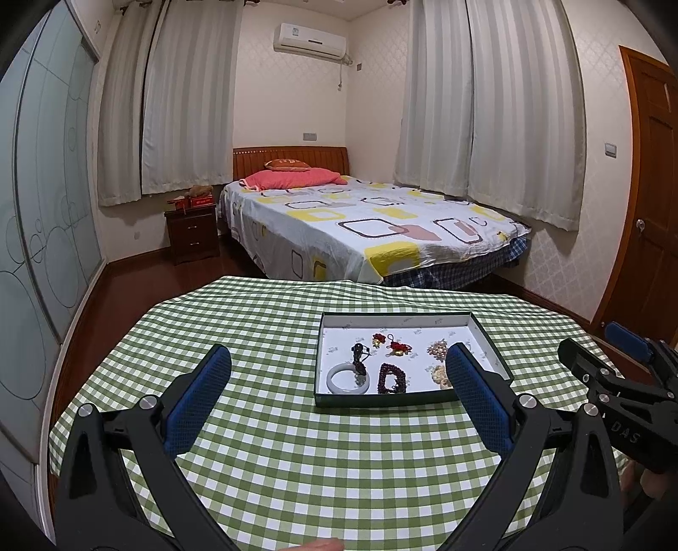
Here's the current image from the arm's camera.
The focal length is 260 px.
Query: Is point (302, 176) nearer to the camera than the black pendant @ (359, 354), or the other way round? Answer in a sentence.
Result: Of the black pendant @ (359, 354) and point (302, 176), the lower depth value goes to the black pendant @ (359, 354).
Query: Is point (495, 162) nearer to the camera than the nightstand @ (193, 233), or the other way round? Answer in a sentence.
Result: Of the nightstand @ (193, 233) and point (495, 162), the lower depth value goes to point (495, 162).
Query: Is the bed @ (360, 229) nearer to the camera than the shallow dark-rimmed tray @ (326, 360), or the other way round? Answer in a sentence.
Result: Of the shallow dark-rimmed tray @ (326, 360) and the bed @ (360, 229), the lower depth value goes to the shallow dark-rimmed tray.
